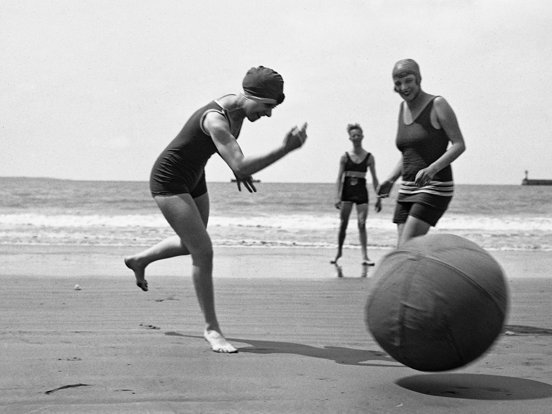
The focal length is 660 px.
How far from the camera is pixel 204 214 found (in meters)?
4.75

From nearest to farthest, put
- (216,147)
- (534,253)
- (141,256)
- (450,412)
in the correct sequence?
1. (450,412)
2. (216,147)
3. (141,256)
4. (534,253)

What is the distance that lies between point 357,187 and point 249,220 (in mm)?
15971

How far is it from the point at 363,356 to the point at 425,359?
97 cm

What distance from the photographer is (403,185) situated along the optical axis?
490 cm

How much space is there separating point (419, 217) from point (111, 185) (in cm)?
5854

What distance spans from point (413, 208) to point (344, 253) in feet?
22.6

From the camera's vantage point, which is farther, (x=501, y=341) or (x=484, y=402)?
(x=501, y=341)

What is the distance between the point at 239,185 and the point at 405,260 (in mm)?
1523

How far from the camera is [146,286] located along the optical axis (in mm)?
5131

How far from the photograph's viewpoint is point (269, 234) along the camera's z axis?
17.3 meters

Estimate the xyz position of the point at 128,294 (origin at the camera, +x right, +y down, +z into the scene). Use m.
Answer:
(-1.50, 0.89, 6.75)

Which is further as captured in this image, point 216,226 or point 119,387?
point 216,226

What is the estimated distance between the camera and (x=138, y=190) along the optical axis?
160ft

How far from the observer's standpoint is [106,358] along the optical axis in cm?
408

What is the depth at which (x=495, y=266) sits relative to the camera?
11.3 feet

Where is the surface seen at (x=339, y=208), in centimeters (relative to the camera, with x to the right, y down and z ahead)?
(93, 3, 969)

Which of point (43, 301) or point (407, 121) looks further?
point (43, 301)

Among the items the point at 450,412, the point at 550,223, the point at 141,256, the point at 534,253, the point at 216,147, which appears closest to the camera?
the point at 450,412

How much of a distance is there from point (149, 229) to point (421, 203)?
14.7m

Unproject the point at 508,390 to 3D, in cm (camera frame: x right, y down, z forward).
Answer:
(123, 97, 347)

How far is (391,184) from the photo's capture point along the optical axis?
5357mm

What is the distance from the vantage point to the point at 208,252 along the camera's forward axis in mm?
4439
